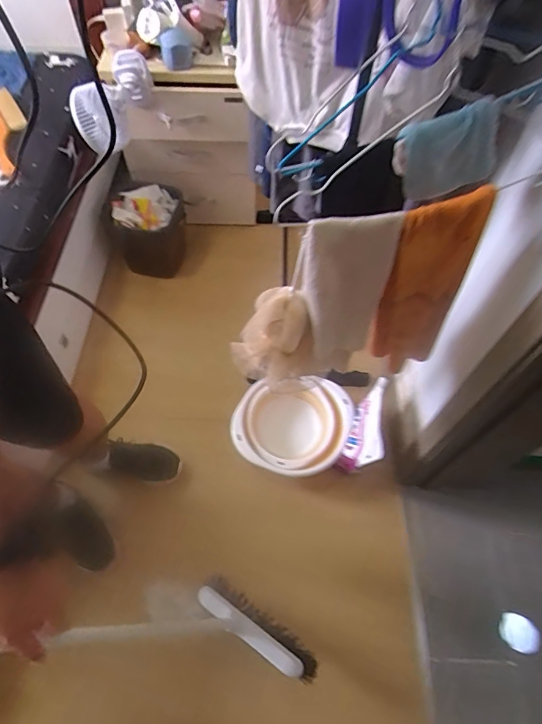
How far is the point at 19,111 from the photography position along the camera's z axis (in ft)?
4.224

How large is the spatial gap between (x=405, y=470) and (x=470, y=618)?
362 mm

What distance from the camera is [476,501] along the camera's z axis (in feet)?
3.828

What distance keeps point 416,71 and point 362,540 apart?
3.263 ft

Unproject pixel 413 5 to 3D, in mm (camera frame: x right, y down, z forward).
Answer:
(156, -390, 480)

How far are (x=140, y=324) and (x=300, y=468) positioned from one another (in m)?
0.741

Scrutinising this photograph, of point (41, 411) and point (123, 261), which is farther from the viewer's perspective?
point (123, 261)

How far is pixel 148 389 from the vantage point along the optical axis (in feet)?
4.309

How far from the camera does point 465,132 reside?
0.566m

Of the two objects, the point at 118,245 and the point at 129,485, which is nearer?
the point at 129,485

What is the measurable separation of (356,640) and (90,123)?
4.634ft

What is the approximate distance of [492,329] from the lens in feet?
2.743

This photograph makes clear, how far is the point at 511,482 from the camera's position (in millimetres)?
1185

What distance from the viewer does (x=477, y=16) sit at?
1.415 ft

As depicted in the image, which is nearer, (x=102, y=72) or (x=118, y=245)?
(x=102, y=72)

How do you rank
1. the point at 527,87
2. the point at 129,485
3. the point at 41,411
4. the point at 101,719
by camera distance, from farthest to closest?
the point at 129,485
the point at 101,719
the point at 41,411
the point at 527,87

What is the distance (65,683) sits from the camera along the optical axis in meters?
0.987

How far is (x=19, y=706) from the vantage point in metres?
0.968

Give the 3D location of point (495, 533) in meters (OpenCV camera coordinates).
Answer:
(0.567, 0.432, 1.107)

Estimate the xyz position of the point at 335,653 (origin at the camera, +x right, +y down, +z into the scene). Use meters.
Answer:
(0.149, 0.671, 1.009)

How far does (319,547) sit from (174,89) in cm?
135.9

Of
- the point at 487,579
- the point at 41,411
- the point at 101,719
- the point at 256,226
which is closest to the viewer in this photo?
the point at 41,411

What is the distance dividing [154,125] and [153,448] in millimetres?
976
